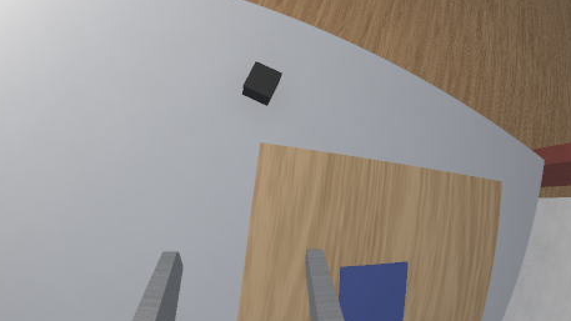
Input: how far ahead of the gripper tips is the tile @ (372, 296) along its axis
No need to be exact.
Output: That'd be 6 inches.
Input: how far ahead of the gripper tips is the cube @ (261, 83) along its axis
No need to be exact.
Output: That'd be 11 inches.
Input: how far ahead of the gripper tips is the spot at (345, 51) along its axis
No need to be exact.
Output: That'd be 13 inches.
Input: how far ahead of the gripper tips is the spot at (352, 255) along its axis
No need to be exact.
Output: That'd be 7 inches.
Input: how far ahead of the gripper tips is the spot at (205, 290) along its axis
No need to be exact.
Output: That'd be 6 inches.
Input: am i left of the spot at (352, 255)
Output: Yes.
